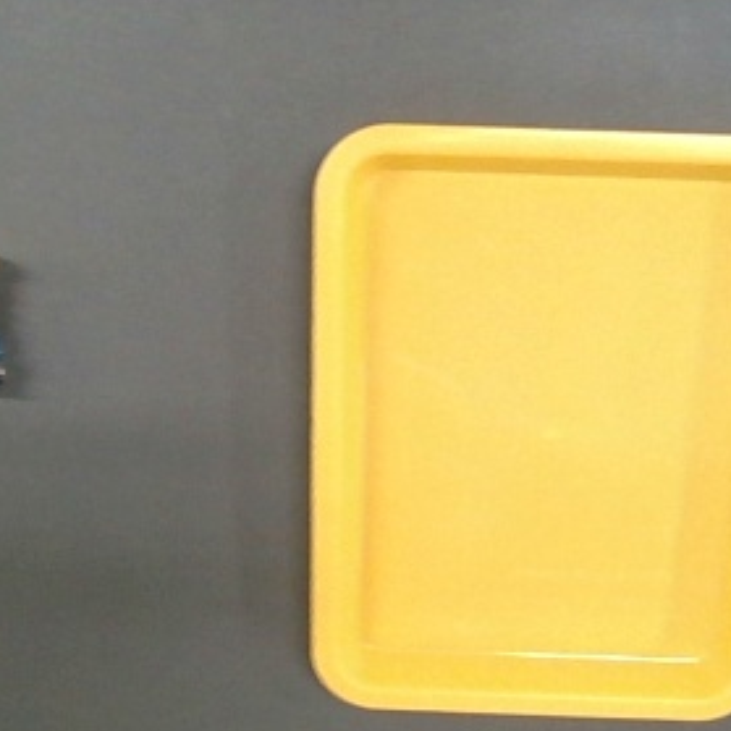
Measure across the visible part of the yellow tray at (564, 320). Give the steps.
True span ≈ 33.2 cm
Opposite edges: (557, 715), (577, 131)
Span in the image = √((577 − 557)² + (715 − 131)²) = 584 px
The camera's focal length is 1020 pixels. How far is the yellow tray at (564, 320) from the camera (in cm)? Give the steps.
Distance from the camera = focal length × true span / span in the image = 1020 × 33.2 / 584 = 58.0 cm
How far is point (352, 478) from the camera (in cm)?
57.7
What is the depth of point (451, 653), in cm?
62.2
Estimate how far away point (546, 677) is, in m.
0.611
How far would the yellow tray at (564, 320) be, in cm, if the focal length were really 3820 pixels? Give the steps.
Distance from the camera = focal length × true span / span in the image = 3820 × 33.2 / 584 = 217.2 cm
